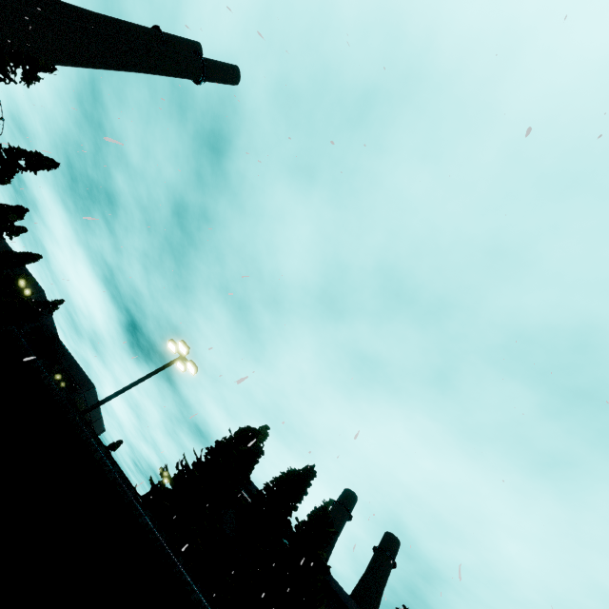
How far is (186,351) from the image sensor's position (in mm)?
16688

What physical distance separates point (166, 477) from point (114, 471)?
69.4ft

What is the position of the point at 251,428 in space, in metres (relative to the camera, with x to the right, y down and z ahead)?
(-4.53, 10.65, 26.12)

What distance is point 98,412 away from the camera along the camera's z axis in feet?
249

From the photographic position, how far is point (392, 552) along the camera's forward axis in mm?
40875

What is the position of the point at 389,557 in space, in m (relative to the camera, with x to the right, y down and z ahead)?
(11.27, 33.45, 40.31)

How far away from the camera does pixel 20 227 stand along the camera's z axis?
6141cm

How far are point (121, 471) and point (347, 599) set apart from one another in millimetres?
37017

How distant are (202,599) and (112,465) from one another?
8.10 feet

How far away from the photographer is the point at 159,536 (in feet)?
15.5

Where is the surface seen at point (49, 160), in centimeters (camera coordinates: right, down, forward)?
(-3091, -1744, 3684)

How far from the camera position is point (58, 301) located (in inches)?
1991

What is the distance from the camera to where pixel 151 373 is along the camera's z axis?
16.2 metres

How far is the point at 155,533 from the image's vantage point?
4.73 m

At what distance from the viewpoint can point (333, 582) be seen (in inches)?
1205

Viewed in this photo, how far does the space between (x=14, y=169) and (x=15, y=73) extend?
33.8ft
